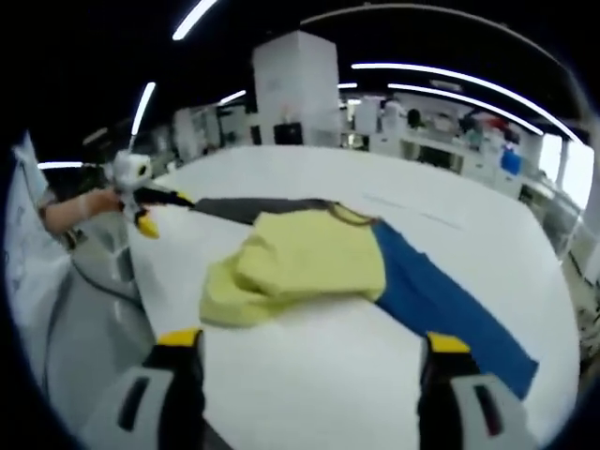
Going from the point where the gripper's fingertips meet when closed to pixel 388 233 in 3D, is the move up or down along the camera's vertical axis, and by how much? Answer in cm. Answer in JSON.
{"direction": "up", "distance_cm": 7.2}

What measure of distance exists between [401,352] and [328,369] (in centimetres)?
9.1

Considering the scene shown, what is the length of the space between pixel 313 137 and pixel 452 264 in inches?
112.63

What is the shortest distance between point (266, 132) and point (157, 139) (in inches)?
148.89

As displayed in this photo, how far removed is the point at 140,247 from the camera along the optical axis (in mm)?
410

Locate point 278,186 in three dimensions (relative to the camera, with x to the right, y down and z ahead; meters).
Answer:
(-0.101, -0.191, 0.646)

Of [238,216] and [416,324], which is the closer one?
[416,324]

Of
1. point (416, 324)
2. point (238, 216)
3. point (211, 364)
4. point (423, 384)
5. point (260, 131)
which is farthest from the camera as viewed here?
point (260, 131)

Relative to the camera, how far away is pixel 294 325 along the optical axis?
23.8cm

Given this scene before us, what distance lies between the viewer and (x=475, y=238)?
0.354m

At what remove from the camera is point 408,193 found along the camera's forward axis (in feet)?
1.824

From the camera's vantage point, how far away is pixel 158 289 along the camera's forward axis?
0.288 metres

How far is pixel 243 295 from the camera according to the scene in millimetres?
245

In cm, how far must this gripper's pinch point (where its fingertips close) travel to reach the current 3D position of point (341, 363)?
10.9

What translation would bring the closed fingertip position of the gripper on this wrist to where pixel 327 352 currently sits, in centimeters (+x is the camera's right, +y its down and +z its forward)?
(1.1, 7.5, 7.7)

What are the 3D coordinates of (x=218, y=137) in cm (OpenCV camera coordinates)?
(-277.6, -324.9, 499.7)

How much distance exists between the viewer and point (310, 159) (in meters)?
0.935

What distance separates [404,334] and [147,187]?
523 millimetres

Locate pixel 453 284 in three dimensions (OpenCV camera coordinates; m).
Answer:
(0.243, 0.071, 0.261)

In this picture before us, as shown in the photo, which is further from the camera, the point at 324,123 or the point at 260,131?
the point at 260,131

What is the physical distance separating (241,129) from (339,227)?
19.304ft

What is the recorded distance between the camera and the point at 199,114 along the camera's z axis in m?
4.245

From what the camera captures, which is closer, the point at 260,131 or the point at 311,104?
the point at 311,104

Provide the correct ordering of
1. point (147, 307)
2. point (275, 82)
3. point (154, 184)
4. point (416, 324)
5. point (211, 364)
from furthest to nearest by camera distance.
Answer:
1. point (275, 82)
2. point (154, 184)
3. point (147, 307)
4. point (416, 324)
5. point (211, 364)

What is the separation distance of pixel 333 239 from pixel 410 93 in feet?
22.118

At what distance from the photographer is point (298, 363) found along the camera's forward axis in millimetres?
196

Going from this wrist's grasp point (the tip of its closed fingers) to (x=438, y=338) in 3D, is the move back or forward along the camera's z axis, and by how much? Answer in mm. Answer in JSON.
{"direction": "back", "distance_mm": 46}
